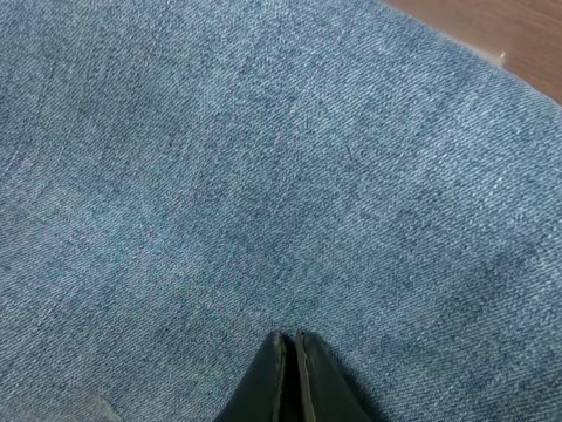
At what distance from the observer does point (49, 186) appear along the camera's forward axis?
0.372 ft

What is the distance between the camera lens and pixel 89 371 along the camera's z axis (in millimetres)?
100

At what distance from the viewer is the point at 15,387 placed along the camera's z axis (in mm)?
100

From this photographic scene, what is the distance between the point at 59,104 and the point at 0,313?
0.198 feet

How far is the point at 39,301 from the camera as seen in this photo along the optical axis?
0.347ft

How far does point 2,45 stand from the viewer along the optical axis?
11.6cm

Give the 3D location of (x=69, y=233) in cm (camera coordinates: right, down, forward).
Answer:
(-5.9, 0.6, 10.9)

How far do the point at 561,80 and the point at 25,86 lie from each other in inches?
10.03

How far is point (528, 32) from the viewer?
214 millimetres

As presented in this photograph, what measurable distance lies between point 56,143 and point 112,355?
63 mm

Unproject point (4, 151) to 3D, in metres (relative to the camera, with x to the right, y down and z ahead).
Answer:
(-0.082, -0.018, 0.116)

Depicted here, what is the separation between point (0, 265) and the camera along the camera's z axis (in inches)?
4.31

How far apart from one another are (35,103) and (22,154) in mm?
15

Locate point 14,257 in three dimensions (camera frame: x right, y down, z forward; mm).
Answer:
(-75, 13, 110)

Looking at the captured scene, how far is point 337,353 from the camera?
0.308ft

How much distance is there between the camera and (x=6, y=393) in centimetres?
9.9
